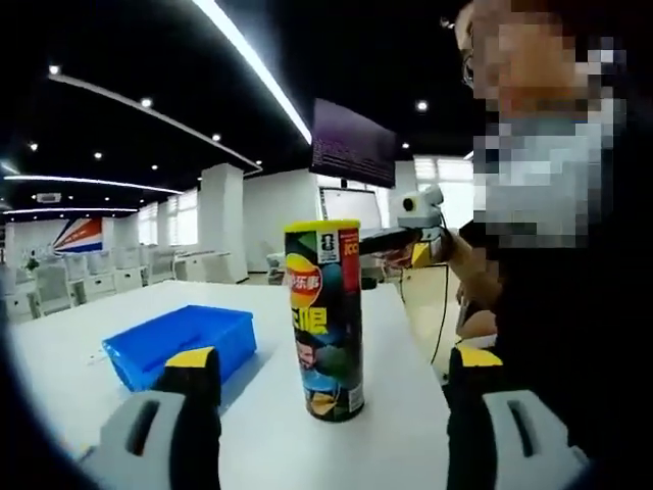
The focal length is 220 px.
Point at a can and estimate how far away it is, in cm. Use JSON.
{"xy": [322, 262], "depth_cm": 16.1}
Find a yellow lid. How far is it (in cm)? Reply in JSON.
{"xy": [328, 225], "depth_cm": 16.0}
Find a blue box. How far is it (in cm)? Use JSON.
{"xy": [198, 327], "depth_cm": 35.3}
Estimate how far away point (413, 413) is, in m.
0.176
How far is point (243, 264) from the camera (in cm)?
453.8
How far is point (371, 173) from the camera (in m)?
1.057
